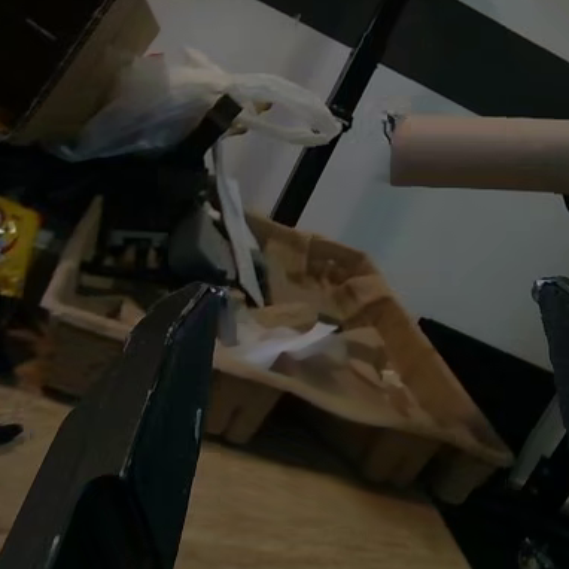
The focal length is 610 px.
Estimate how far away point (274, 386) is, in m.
0.33
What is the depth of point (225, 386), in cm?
32.7
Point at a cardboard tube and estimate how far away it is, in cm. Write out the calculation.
Location: (440, 151)
Opposite edges: (489, 188), (492, 118)
Apparent size = √((492 − 489)² + (188 − 118)²) = 70 px
Physical size ≈ 3.9 cm
Depth = focal length × physical size / apparent size = 610 × 3.9 / 70 = 34.0 cm
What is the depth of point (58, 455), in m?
0.07
